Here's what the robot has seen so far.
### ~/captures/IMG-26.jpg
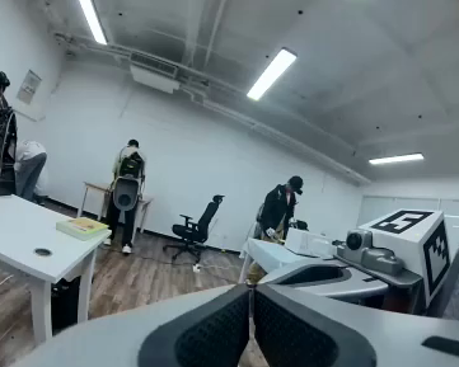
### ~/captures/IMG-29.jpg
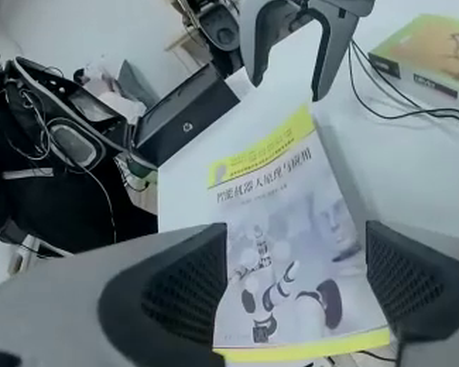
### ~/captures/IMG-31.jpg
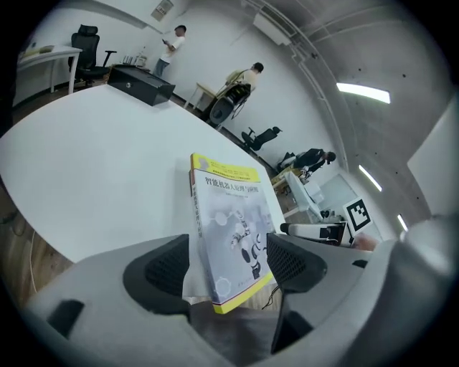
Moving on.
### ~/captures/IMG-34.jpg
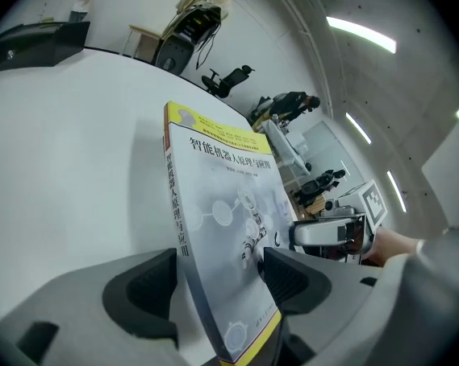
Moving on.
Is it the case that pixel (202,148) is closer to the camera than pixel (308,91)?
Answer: yes
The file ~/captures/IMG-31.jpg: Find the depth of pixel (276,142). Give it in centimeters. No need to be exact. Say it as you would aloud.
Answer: three hundred thirty-four centimetres
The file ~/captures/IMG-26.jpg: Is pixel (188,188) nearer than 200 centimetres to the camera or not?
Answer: no
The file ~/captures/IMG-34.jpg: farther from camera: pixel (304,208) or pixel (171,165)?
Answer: pixel (304,208)
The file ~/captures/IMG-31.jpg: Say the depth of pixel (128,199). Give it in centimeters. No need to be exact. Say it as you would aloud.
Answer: thirteen centimetres
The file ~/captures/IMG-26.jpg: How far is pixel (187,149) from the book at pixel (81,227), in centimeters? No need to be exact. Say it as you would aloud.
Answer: three hundred twenty-two centimetres
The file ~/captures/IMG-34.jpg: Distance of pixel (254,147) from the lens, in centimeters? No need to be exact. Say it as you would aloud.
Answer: twenty centimetres
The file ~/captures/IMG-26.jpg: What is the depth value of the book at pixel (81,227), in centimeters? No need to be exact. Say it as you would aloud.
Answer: seventy-six centimetres
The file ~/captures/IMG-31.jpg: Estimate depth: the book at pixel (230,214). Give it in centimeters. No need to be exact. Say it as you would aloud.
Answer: twenty centimetres
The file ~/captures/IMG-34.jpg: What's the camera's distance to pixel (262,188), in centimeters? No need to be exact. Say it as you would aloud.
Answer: seventeen centimetres
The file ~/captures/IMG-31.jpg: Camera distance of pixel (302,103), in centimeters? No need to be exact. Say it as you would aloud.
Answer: two hundred forty-three centimetres
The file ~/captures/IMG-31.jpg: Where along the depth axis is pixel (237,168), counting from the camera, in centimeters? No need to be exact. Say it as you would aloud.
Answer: twenty-eight centimetres
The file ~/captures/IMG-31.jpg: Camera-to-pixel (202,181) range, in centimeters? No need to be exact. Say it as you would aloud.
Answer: nineteen centimetres
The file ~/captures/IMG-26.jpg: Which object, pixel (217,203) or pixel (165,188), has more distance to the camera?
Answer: pixel (165,188)
